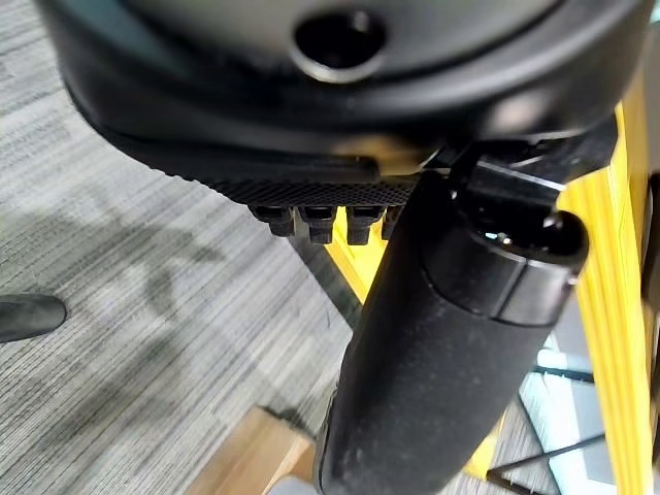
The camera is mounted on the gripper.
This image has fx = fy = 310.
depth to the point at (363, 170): 6.5 centimeters.
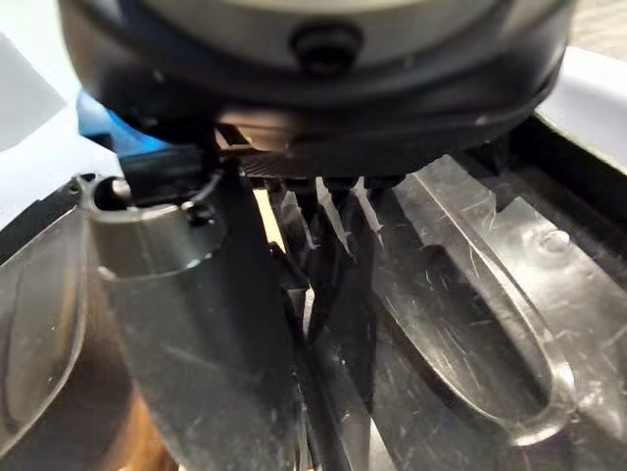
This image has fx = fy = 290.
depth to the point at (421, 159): 7.1 centimeters.
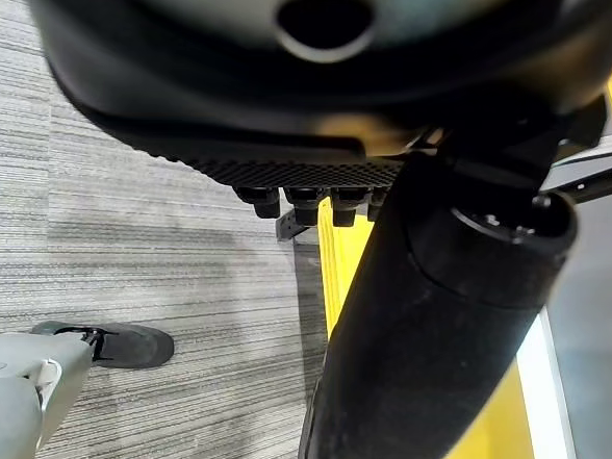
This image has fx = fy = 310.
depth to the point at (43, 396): 26.3 centimeters.
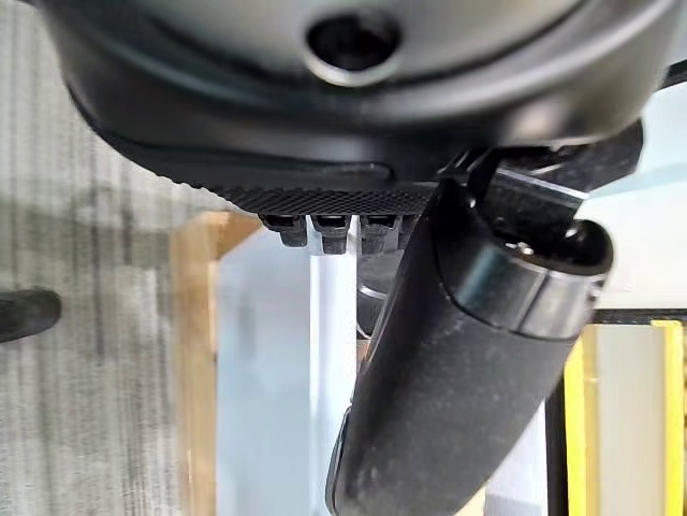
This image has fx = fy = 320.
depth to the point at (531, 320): 6.3 centimeters.
